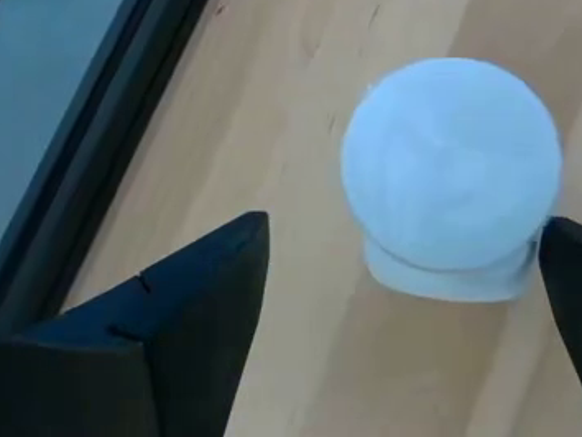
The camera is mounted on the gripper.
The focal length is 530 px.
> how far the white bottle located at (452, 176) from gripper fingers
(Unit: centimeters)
2 cm
